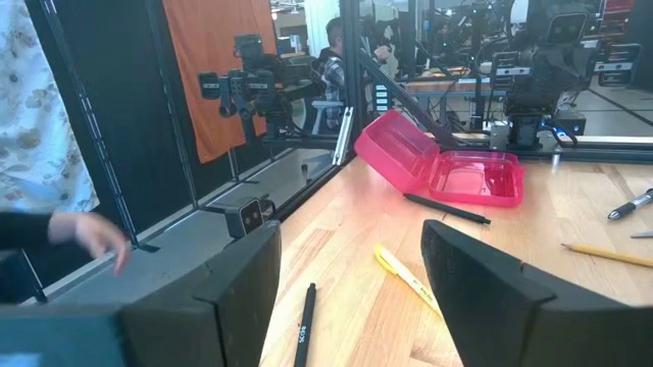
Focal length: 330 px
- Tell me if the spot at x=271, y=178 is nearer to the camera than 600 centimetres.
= Yes.
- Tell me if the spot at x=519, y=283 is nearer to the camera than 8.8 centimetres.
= Yes.
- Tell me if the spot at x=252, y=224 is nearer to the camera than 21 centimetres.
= No.
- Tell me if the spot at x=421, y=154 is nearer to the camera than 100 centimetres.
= Yes.
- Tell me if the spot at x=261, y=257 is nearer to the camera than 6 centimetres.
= No.
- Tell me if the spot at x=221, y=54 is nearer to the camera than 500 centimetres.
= Yes.
